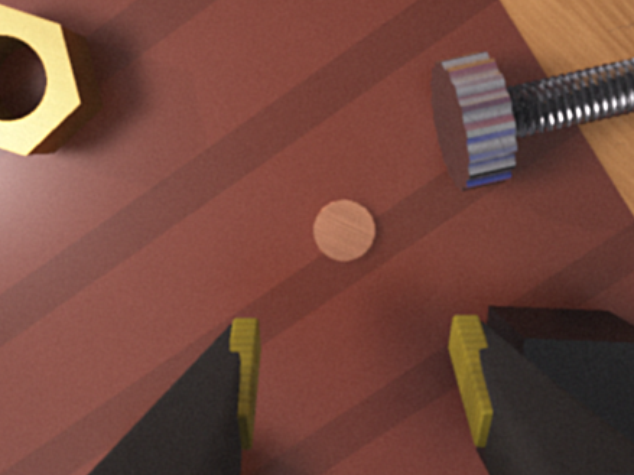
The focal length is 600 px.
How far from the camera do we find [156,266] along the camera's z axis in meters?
0.20

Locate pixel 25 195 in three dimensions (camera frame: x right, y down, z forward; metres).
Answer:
(-0.095, -0.014, 0.197)

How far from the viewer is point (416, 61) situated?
0.629 feet

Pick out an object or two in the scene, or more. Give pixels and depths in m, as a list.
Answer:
- coin (344, 230): 0.198 m
- bolt (556, 101): 0.169 m

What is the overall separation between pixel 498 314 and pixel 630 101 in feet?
0.24

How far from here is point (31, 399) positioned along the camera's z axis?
0.21 meters

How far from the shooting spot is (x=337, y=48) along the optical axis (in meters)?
0.19

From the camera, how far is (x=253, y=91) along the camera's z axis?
19.2cm

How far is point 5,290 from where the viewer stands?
202 mm

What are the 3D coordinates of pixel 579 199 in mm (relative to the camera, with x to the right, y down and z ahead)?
(87, -12, 199)

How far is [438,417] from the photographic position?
0.691 ft

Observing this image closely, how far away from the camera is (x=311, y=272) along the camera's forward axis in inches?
7.95
